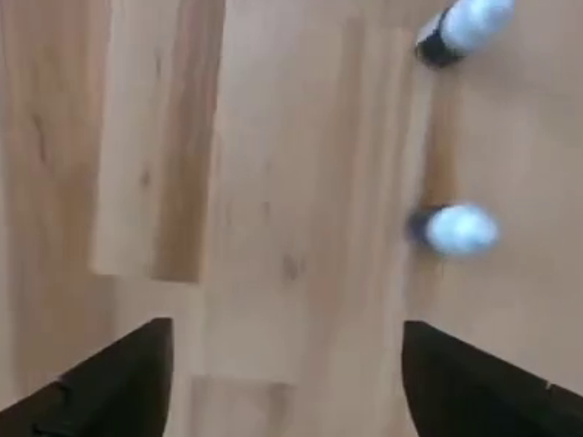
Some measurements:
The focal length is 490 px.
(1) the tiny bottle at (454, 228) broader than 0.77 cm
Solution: Yes.
